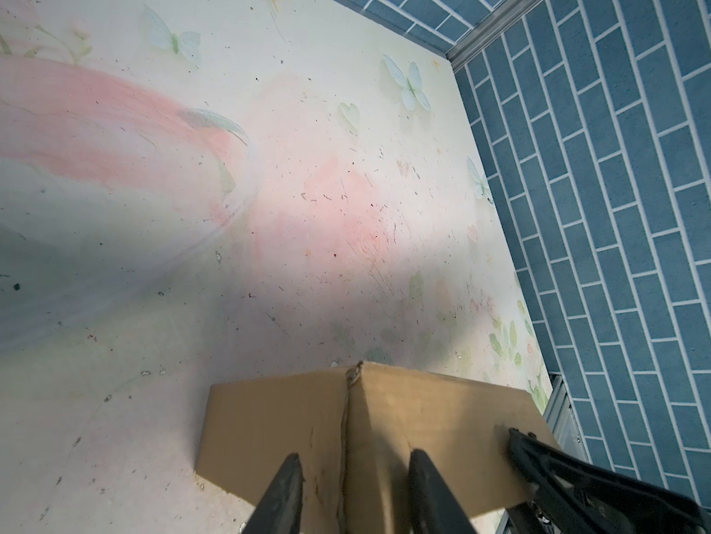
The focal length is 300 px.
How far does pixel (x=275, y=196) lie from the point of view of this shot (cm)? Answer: 28.5
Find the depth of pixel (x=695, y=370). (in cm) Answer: 55.0
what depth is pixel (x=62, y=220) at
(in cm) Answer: 17.8
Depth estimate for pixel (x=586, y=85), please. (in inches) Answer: 23.3
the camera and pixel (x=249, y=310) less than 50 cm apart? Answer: yes
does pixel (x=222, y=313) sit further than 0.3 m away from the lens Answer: no
